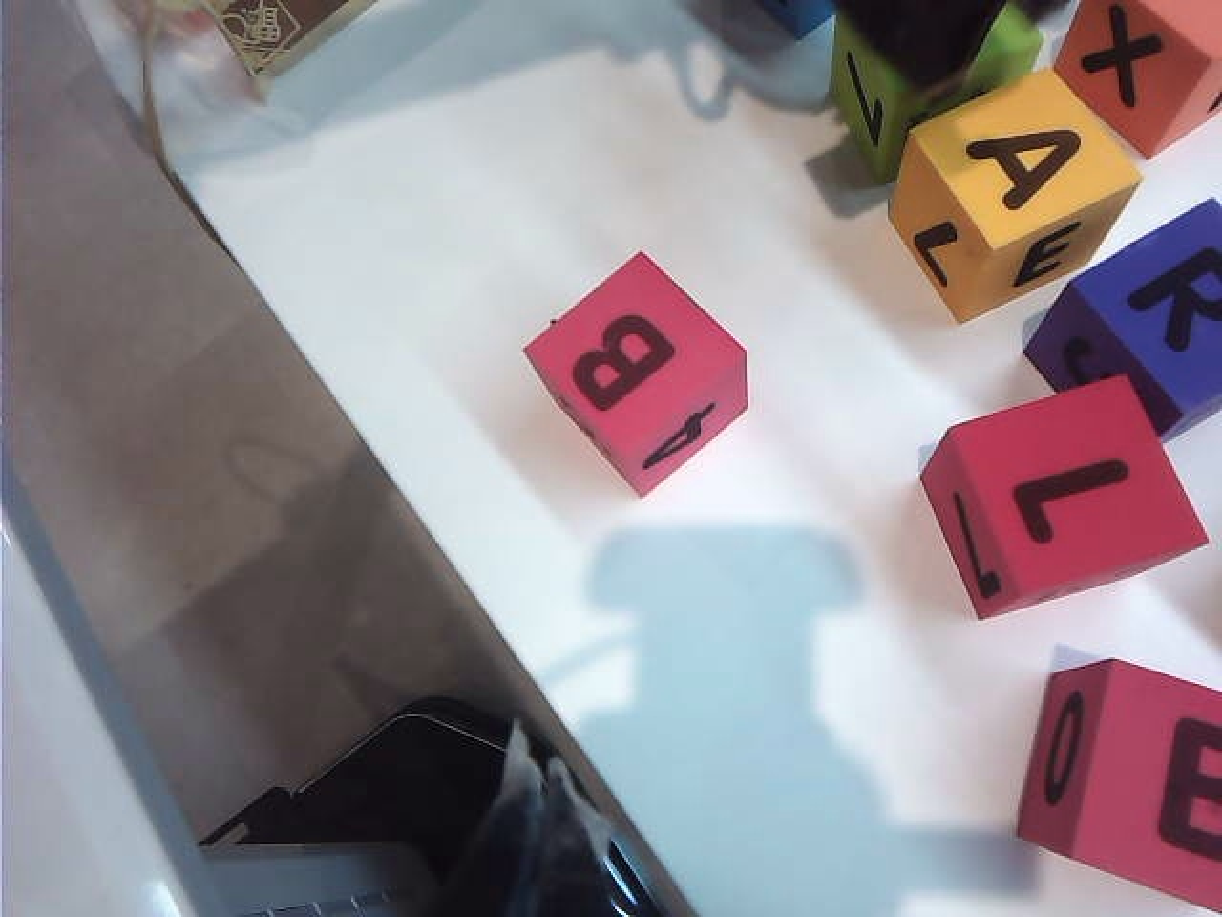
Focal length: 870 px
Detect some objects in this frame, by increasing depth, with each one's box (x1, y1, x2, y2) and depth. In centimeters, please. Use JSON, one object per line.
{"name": "red letter block", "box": [1018, 661, 1222, 909], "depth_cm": 21.5}
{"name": "red letter block", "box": [922, 376, 1207, 619], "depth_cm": 23.7}
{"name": "blue block", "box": [1025, 199, 1222, 439], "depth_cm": 24.8}
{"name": "yellow letter block", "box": [890, 71, 1140, 321], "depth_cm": 26.6}
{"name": "red letter block", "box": [525, 254, 747, 495], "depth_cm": 26.9}
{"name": "red letter block", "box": [1056, 0, 1222, 157], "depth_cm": 29.1}

